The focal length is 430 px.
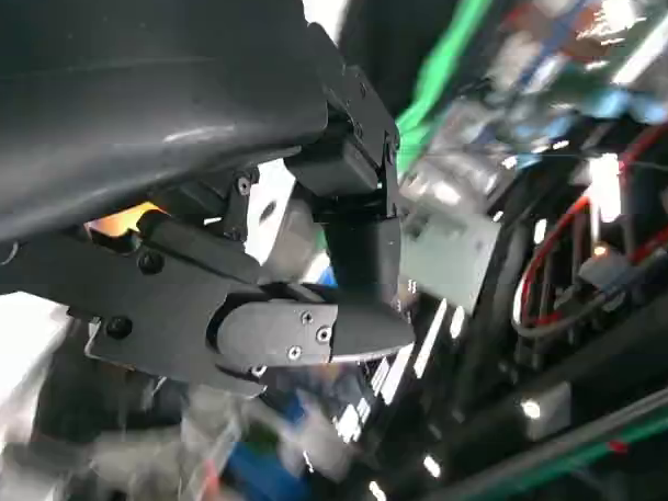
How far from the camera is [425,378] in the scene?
4225mm

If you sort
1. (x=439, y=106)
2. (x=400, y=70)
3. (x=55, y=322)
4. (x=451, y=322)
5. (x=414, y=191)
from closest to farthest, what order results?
(x=55, y=322), (x=400, y=70), (x=439, y=106), (x=414, y=191), (x=451, y=322)

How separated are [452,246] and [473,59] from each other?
1.984ft

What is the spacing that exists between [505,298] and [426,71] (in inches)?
144.73

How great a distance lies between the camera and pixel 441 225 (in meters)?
1.493

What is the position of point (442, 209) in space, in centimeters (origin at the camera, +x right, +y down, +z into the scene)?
(38.3, -14.4, 152.9)

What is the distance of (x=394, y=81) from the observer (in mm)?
808

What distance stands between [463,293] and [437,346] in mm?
3107

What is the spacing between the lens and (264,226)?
75.9 centimetres

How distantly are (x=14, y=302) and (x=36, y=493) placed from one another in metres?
0.123

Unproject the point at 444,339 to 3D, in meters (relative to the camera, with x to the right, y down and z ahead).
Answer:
(1.100, 0.888, 4.299)

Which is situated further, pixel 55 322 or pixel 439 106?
pixel 439 106

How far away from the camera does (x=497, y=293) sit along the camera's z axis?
4070 mm

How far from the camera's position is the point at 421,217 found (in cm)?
151.5

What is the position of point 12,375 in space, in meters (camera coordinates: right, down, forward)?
(-0.253, 0.099, 0.337)

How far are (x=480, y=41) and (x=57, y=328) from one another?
0.986 m

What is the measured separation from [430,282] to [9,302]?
118.9cm

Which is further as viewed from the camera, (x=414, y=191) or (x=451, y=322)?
(x=451, y=322)

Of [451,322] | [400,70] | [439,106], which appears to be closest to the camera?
[400,70]

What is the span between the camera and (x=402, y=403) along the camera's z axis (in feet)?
13.622

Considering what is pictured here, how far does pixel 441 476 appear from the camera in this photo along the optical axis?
10.798ft

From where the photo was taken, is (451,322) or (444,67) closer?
(444,67)

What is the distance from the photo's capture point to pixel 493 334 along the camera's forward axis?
387.2 centimetres
